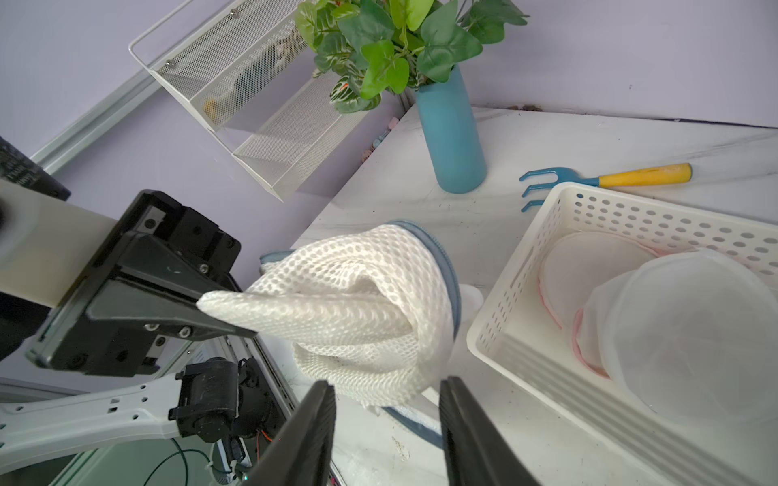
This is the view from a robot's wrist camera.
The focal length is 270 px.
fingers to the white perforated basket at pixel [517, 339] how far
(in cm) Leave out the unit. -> 33.8
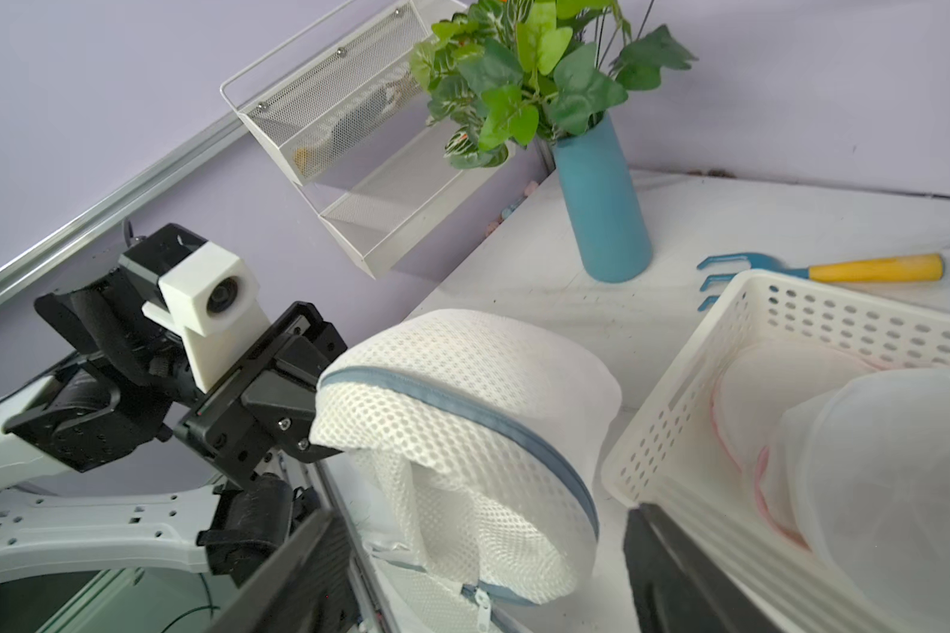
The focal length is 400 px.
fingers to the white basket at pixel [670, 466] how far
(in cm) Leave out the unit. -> 36.2
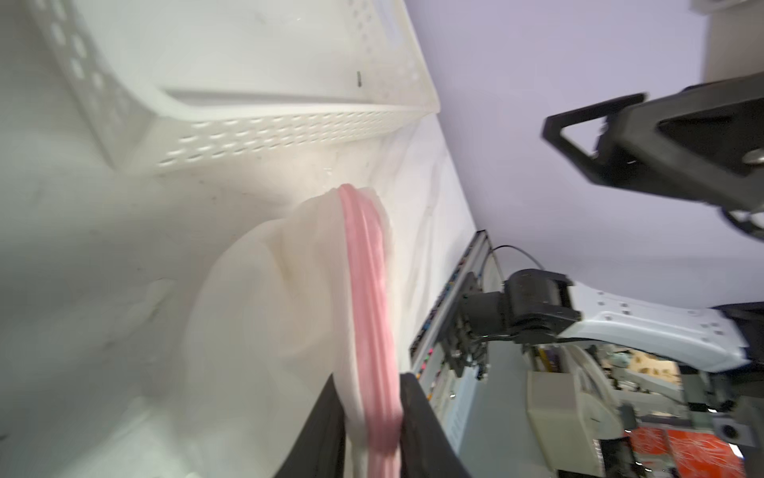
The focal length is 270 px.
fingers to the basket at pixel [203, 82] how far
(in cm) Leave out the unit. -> 22.3
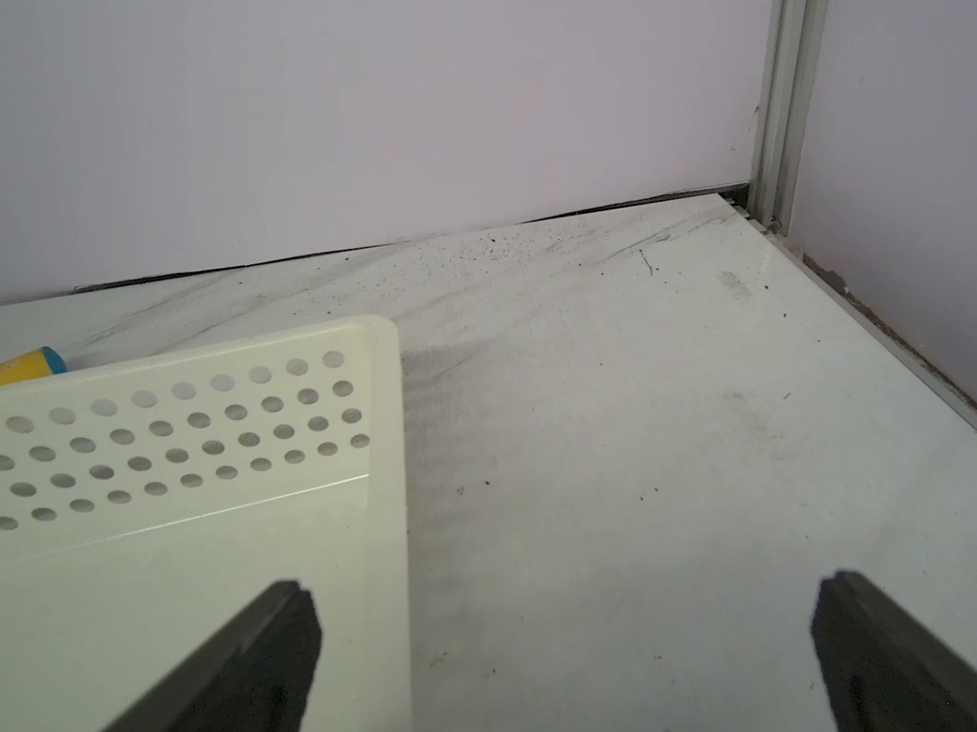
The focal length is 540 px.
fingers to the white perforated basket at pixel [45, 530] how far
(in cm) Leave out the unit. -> 26.8
